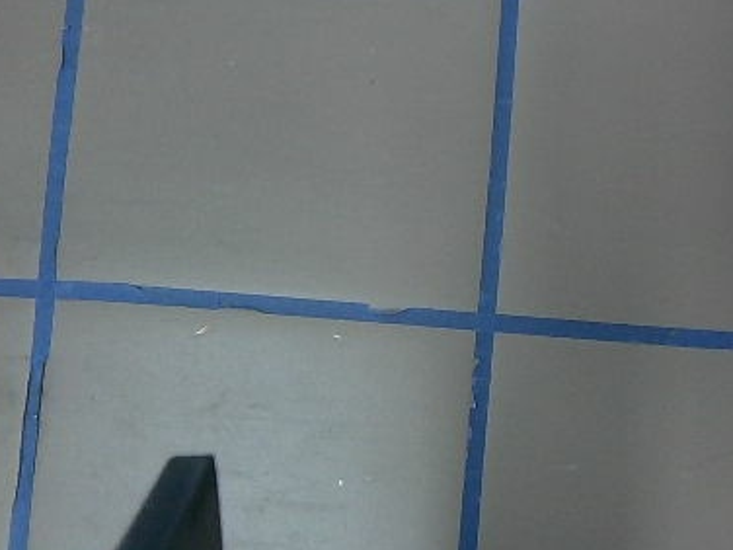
The camera is separated from the spot at pixel [186, 517] by 12.7 cm.
Looking through the camera, the spot at pixel [248, 387] is about 49.6 cm away.
The spot at pixel [180, 420] is at a depth of 49.8 cm.
The distance between the lens and the spot at pixel [408, 322] is 49.1 cm.
The segment joining the spot at pixel [408, 322] and the spot at pixel [186, 517] has a length of 36.7 cm.
The spot at pixel [525, 151] lies at roughly 48.9 cm from the camera.
The range from the camera to the spot at pixel [435, 515] is 48.6 cm.
